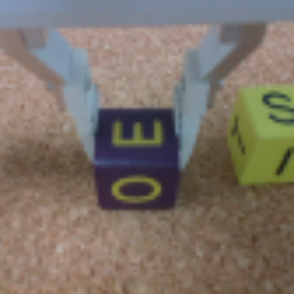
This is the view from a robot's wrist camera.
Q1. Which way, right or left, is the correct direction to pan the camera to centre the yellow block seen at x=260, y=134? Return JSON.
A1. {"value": "right"}

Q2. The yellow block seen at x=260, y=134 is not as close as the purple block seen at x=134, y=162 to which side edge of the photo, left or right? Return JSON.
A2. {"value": "left"}

